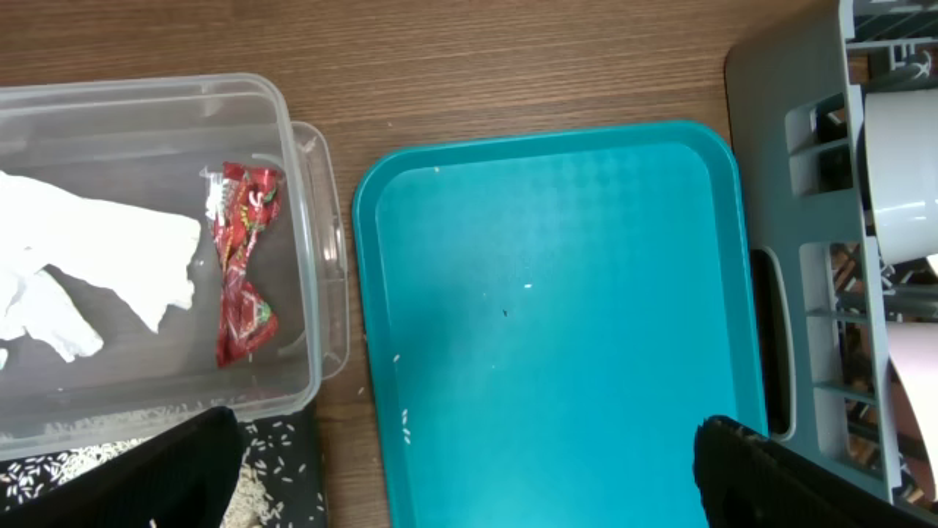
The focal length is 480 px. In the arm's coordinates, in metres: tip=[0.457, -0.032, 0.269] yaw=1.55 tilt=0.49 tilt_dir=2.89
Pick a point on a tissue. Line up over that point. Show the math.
Tissue: pixel (88, 272)
Going straight down, the gripper lands at: (426, 316)
Offset right in the image ≈ -0.221 m
Offset up in the image ≈ 0.032 m
Image right, in the arm's axes = (cos(yaw), sin(yaw)) = (cos(1.55), sin(1.55)) = (0.021, 1.000)
Image up, in the arm's axes = (-sin(yaw), cos(yaw)) = (-1.000, 0.021)
Move = offset right * image right + offset up * image up = -0.221 * (0.021, 1.000) + 0.032 * (-1.000, 0.021) = (-0.037, -0.220) m
Goal = tip + move = (0.457, -0.032) + (-0.037, -0.220) = (0.420, -0.252) m
Distance to move = sqrt((-0.037)^2 + (-0.220)^2) = 0.223 m
Lined up to begin with (within 0.02 m)? 0.223 >= 0.02, so no
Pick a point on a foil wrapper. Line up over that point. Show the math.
Foil wrapper: pixel (241, 264)
Going straight down, the gripper lands at: (426, 316)
Offset right in the image ≈ -0.120 m
Offset up in the image ≈ 0.038 m
Image right, in the arm's axes = (cos(yaw), sin(yaw)) = (cos(1.55), sin(1.55)) = (0.021, 1.000)
Image up, in the arm's axes = (-sin(yaw), cos(yaw)) = (-1.000, 0.021)
Move = offset right * image right + offset up * image up = -0.120 * (0.021, 1.000) + 0.038 * (-1.000, 0.021) = (-0.041, -0.119) m
Goal = tip + move = (0.457, -0.032) + (-0.041, -0.119) = (0.416, -0.151) m
Distance to move = sqrt((-0.041)^2 + (-0.119)^2) = 0.126 m
Lined up to begin with (within 0.02 m)? 0.126 >= 0.02, so no
